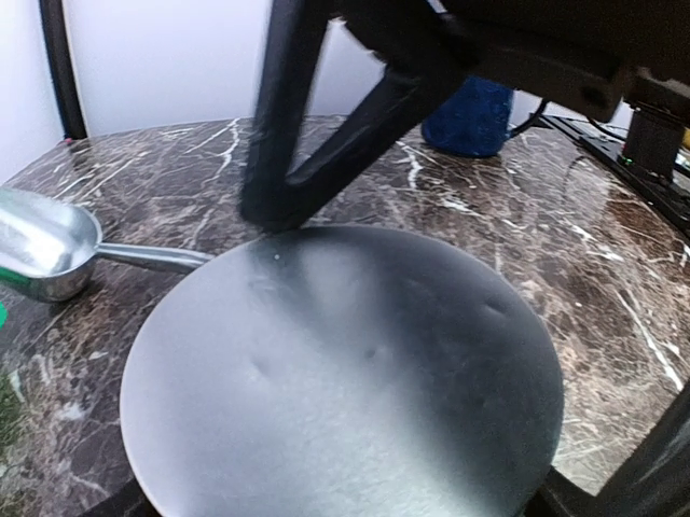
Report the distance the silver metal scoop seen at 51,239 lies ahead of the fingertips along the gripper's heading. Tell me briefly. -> Approximately 0.089 meters.
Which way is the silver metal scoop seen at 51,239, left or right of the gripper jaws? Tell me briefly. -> For the silver metal scoop seen at 51,239, it's left.
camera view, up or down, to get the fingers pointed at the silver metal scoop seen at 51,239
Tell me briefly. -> Shift up, then it points at the silver metal scoop seen at 51,239.
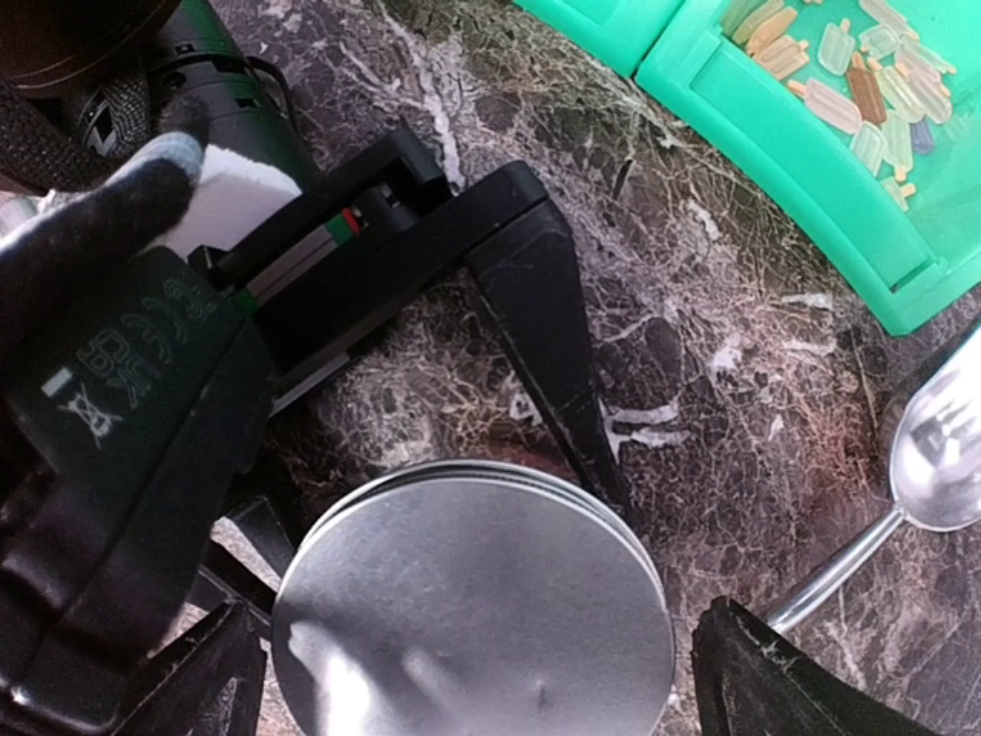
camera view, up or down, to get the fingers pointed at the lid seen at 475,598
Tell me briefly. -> Shift up, then it points at the lid seen at 475,598.
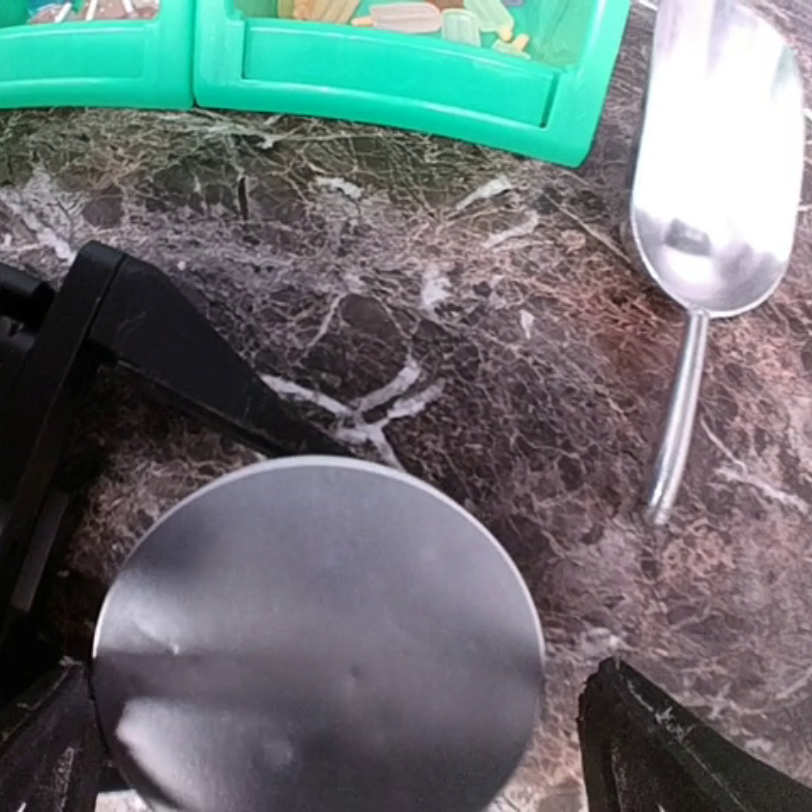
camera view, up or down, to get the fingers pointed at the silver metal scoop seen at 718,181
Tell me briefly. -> Shift up, then it points at the silver metal scoop seen at 718,181.
